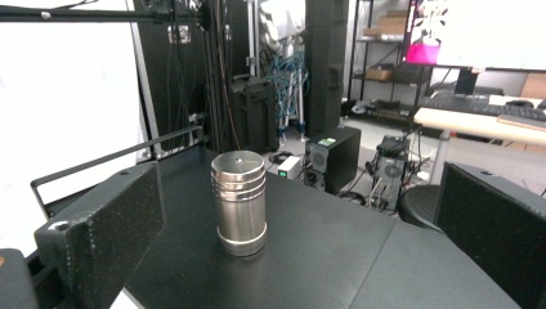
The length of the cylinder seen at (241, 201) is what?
8.6 cm
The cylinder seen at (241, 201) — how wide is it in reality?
3.7 cm
